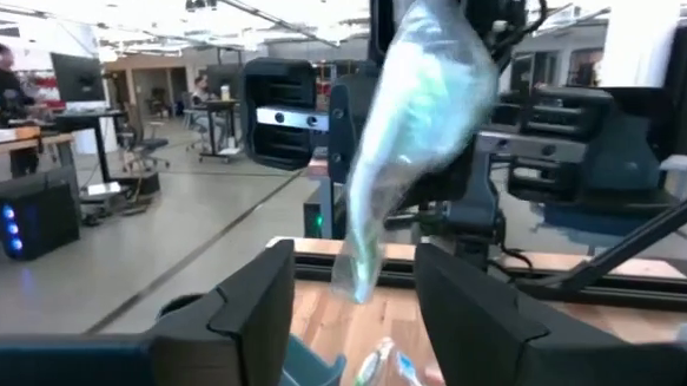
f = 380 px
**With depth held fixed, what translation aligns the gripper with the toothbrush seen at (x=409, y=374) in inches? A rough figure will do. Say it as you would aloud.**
four inches right and eleven inches down

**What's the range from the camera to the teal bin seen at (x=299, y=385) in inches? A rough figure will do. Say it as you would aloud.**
seventeen inches

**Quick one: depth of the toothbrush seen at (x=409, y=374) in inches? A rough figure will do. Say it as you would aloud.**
eighteen inches

